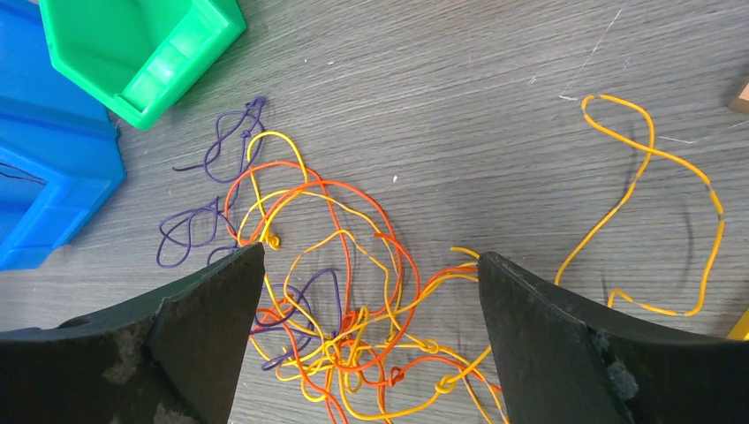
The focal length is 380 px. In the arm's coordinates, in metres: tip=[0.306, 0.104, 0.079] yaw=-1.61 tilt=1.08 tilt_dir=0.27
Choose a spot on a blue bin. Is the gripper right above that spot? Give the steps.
Blue bin: pixel (61, 161)
Going straight down, the gripper lands at: (431, 256)
Offset right in the picture ~ -0.284 m
Offset up in the picture ~ 0.074 m
Picture right, in the arm's axes = (cos(yaw), sin(yaw)) = (cos(-1.61), sin(-1.61)) = (-0.039, -0.999)
Picture up, in the arm's axes = (-sin(yaw), cos(yaw)) = (0.999, -0.039)
Move = offset right * picture right + offset up * picture up = -0.284 * (-0.039, -0.999) + 0.074 * (0.999, -0.039) = (0.085, 0.281) m
Goal = tip + move = (0.306, 0.104) + (0.085, 0.281) = (0.391, 0.385) m
Distance to move = sqrt(0.085**2 + 0.281**2) = 0.294 m
Lined up (within 0.02 m)? 0.294 >= 0.02, so no
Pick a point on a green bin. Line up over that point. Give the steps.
Green bin: pixel (133, 48)
Going straight down, the gripper lands at: (431, 256)
Offset right in the picture ~ -0.251 m
Offset up in the picture ~ 0.174 m
Picture right, in the arm's axes = (cos(yaw), sin(yaw)) = (cos(-1.61), sin(-1.61)) = (-0.039, -0.999)
Picture up, in the arm's axes = (-sin(yaw), cos(yaw)) = (0.999, -0.039)
Move = offset right * picture right + offset up * picture up = -0.251 * (-0.039, -0.999) + 0.174 * (0.999, -0.039) = (0.184, 0.244) m
Goal = tip + move = (0.306, 0.104) + (0.184, 0.244) = (0.490, 0.348) m
Distance to move = sqrt(0.184**2 + 0.244**2) = 0.306 m
Lined up before moving (within 0.02 m)? 0.306 >= 0.02, so no
